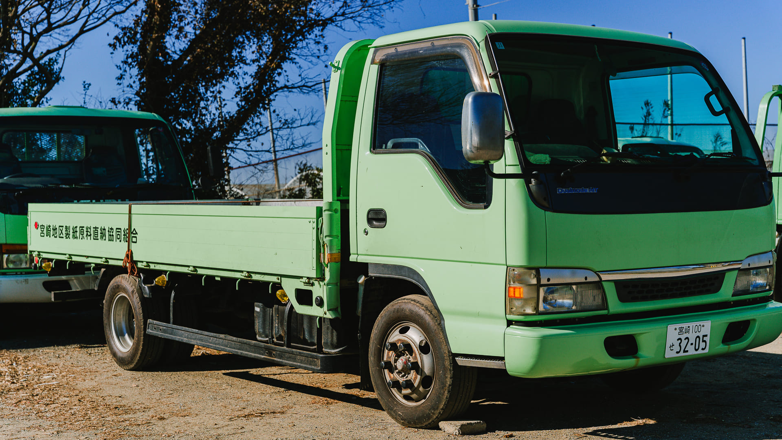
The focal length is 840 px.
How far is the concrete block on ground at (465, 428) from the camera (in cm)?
494.9
